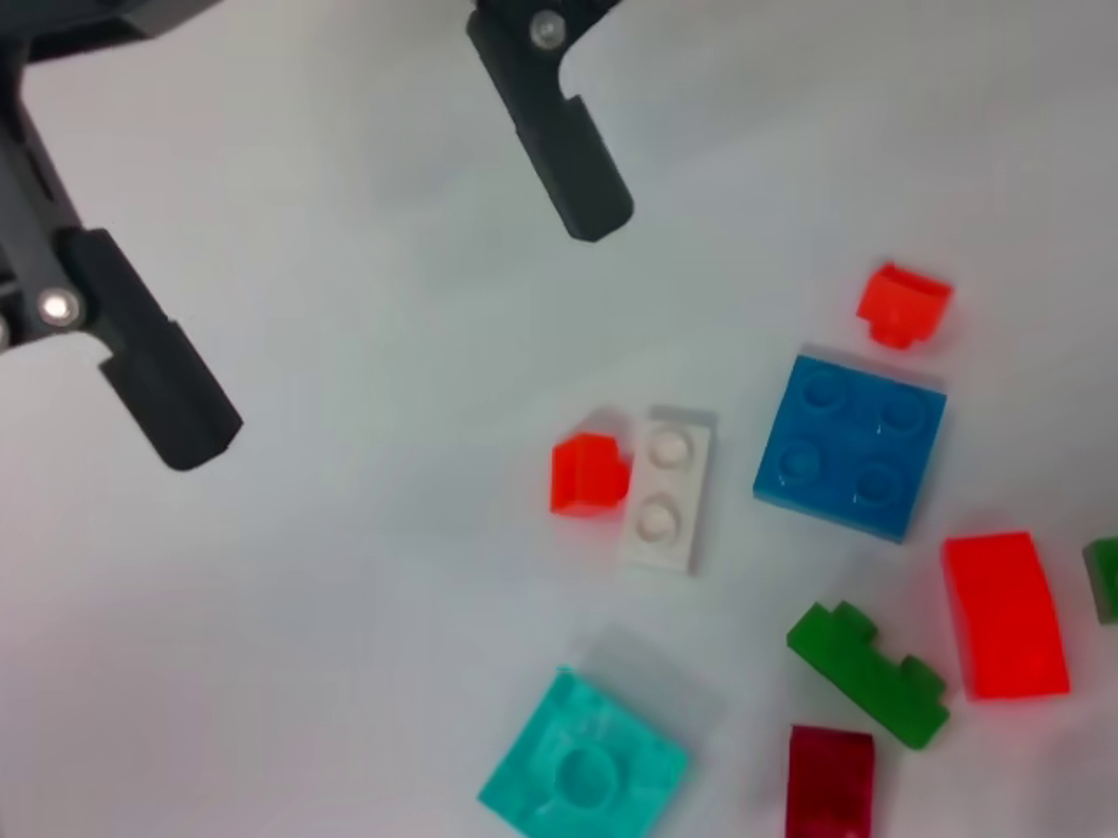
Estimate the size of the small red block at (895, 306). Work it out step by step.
Real span ~ 1.6 cm
Endpoints: (863, 294), (938, 323)
Span in the image = sqrt((938 - 863)**2 + (323 - 294)**2) = 80 px
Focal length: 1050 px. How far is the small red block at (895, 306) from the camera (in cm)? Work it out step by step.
Distance = focal length * real span / span in the image = 1050 * 1.6 / 80 = 21.0 cm
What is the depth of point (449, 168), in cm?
26.4
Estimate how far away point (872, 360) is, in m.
0.229
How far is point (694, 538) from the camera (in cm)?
22.8
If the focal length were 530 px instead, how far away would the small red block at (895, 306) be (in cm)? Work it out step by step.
Distance = focal length * real span / span in the image = 530 * 1.6 / 80 = 10.6 cm
